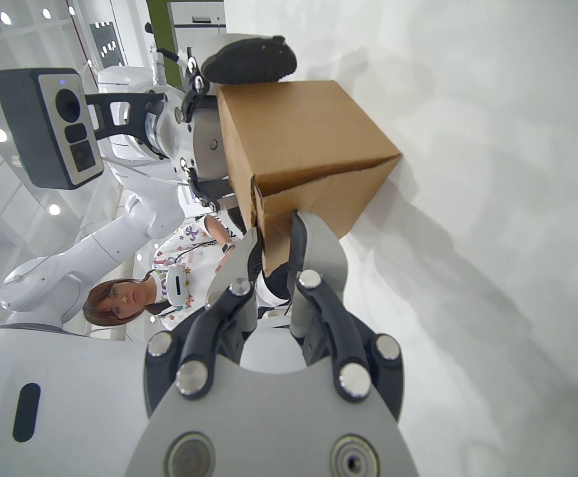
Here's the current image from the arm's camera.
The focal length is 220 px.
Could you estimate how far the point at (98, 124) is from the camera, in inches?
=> It's about 6in away.
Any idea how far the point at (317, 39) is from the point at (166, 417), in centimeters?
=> Somewhere around 22cm.
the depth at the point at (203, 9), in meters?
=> I'd say 1.07m.
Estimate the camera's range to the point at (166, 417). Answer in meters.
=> 0.05m.
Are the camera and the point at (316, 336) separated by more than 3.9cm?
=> Yes
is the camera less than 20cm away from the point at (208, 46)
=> Yes
